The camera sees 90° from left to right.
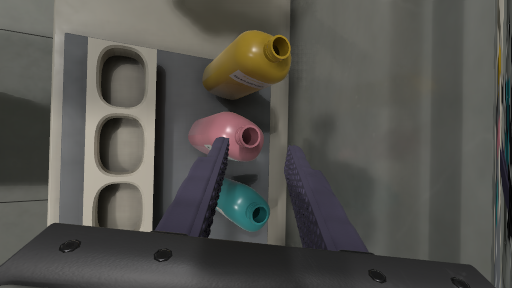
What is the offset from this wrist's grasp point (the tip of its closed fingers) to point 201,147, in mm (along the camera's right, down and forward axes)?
(-74, -4, 130)

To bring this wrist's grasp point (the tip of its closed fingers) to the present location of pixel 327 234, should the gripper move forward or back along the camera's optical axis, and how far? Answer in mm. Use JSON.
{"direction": "back", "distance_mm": 106}

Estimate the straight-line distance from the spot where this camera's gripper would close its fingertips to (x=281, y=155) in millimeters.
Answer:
254

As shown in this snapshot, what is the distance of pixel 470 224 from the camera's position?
219 millimetres

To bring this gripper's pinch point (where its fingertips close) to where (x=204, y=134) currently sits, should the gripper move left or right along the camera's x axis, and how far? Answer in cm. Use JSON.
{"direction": "left", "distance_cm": 6.0}

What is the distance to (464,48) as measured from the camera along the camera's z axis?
22.6cm

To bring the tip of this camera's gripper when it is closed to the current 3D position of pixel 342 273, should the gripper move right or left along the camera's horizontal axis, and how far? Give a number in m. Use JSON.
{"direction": "right", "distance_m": 0.023}

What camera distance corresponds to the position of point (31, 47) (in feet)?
3.01

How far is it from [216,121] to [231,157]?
0.05 meters

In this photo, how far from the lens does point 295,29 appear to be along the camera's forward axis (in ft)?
1.50

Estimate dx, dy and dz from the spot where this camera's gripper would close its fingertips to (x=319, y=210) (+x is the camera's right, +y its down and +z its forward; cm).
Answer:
(2.9, 2.2, -8.9)

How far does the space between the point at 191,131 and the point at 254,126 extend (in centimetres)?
12.8

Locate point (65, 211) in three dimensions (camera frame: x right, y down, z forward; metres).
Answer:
(-0.230, 0.082, 0.307)

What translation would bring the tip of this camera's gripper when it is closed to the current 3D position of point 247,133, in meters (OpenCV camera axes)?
(-0.012, -0.023, 0.129)

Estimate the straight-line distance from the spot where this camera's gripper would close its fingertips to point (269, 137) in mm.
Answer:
231

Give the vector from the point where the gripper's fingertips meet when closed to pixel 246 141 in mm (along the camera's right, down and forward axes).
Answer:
(-14, -13, 139)

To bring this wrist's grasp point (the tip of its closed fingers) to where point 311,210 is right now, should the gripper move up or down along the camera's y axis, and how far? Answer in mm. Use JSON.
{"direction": "down", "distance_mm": 22}

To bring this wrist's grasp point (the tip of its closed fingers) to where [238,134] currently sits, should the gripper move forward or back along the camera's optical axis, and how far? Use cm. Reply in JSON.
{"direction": "forward", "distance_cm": 5.5}

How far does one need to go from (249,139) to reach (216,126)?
0.07m

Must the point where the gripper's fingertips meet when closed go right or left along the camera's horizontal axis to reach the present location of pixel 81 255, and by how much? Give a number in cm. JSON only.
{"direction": "left", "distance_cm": 4.5}
